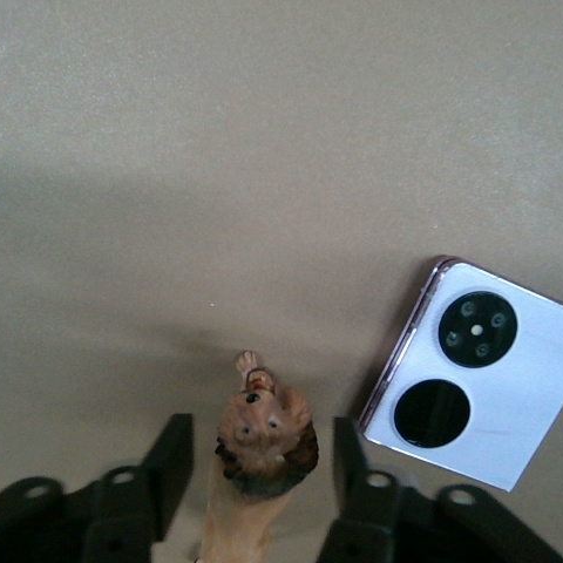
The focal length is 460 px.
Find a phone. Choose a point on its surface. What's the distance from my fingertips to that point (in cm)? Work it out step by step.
Where the fingertips would meet: at (262, 458), depth ≈ 16.4 cm
Phone: at (489, 358), depth ≈ 18.0 cm
Forward = object depth - fingertip depth = 18.0 - 16.4 = 1.6 cm
Right of the fingertips ≈ 8.9 cm
Down from the fingertips ≈ -3.4 cm
Total distance = sqrt(forward^2 + right^2 + down^2) = sqrt(1.6^2 + 8.9^2 + (-3.4)^2) = 9.7 cm
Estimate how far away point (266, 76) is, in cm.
17.1
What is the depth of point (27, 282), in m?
0.187
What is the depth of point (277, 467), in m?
0.128
